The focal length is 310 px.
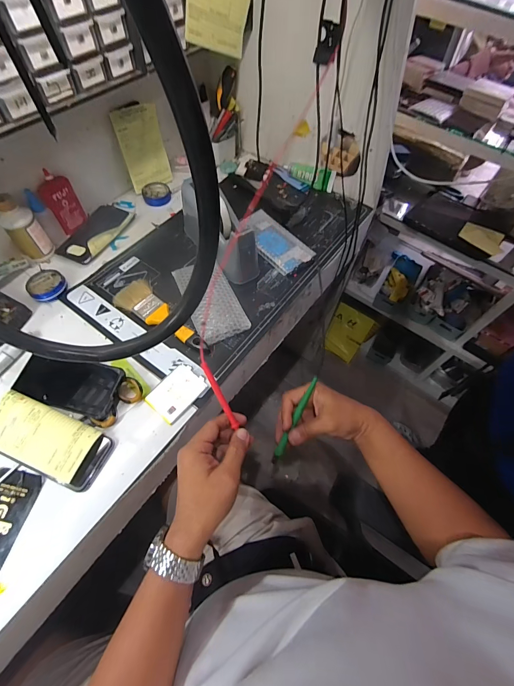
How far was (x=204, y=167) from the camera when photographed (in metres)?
0.22

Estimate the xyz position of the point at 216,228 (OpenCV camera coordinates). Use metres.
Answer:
(-0.032, -0.091, 0.250)

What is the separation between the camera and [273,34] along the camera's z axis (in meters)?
0.61

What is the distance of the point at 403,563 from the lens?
616 millimetres

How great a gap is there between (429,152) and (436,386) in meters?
0.89

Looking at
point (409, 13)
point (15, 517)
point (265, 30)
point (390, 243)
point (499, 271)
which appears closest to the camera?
point (15, 517)

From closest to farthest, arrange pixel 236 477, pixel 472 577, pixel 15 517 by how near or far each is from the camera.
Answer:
pixel 472 577
pixel 236 477
pixel 15 517

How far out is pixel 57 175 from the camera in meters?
0.59

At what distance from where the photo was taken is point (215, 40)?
361mm

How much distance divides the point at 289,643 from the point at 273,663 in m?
0.02

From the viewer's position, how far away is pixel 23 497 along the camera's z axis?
0.40 m

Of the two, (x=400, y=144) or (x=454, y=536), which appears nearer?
(x=454, y=536)

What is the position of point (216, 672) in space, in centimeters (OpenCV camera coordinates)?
(-3.9, 31.4, 29.4)

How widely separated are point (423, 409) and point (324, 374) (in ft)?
1.40

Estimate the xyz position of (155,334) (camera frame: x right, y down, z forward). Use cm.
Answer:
(-9.9, -0.8, 30.6)

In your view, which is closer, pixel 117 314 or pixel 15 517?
pixel 15 517

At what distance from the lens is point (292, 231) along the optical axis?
0.67 meters

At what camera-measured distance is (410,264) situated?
1.17 metres

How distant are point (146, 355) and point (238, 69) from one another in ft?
2.17

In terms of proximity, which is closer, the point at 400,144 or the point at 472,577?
the point at 472,577

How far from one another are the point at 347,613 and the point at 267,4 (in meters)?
0.92

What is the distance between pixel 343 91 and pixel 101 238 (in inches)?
21.36

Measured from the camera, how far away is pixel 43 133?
0.55 m
